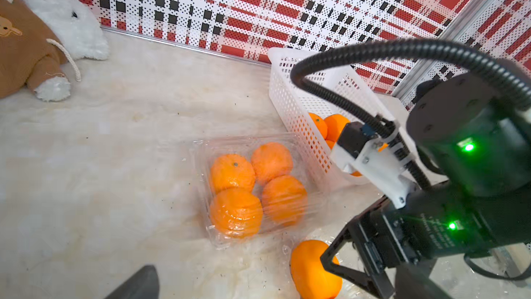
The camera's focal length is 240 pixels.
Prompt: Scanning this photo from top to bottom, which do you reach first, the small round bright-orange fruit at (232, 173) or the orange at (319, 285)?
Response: the small round bright-orange fruit

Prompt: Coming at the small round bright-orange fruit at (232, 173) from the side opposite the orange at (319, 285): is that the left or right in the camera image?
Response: left

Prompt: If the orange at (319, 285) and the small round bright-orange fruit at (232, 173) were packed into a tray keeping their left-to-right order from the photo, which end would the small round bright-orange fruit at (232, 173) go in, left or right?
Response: left

